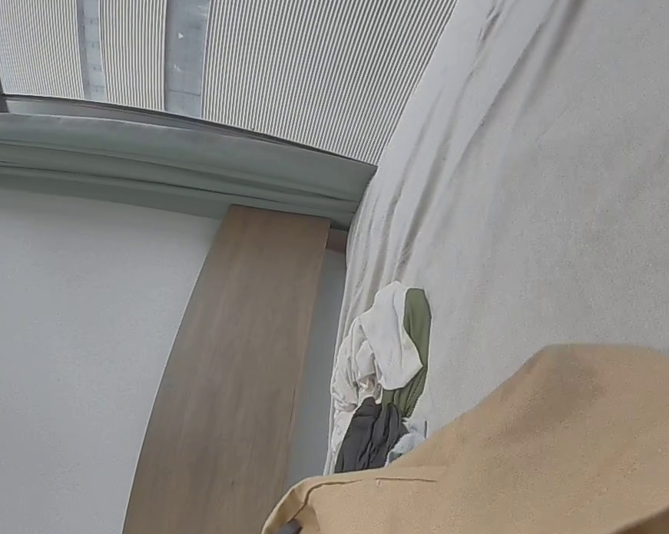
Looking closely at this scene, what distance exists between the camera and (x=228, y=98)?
1.39 m

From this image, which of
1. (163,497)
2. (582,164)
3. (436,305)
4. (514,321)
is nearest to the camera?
(582,164)

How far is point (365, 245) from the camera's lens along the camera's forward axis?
1.12m

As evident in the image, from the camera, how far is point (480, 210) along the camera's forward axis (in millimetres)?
436

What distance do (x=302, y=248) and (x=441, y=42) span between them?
0.81 meters

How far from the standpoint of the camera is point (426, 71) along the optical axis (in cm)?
99.0

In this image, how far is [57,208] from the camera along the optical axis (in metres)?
1.50

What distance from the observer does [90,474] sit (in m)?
0.90

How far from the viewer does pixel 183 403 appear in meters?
1.03

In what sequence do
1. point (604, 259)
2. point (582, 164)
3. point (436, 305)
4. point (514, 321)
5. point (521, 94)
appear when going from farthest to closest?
point (436, 305) → point (521, 94) → point (514, 321) → point (582, 164) → point (604, 259)

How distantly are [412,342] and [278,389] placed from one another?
2.212 feet

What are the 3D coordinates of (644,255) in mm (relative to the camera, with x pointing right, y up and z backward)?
(172, 15, -185)

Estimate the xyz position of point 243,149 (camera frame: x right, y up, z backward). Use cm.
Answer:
(-30.7, 39.7, -137.6)

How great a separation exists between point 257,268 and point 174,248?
35.2cm

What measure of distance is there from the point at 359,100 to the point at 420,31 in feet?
0.96

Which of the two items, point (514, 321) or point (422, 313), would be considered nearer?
point (514, 321)

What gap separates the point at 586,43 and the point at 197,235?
1436 mm

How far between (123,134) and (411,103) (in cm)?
95.6

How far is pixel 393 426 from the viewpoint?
1.546 ft

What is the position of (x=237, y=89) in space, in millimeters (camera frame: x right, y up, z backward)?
(-334, 603, -1353)

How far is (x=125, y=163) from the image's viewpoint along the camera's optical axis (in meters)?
1.40

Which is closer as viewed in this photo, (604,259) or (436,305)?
(604,259)

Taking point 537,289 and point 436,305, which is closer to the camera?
point 537,289
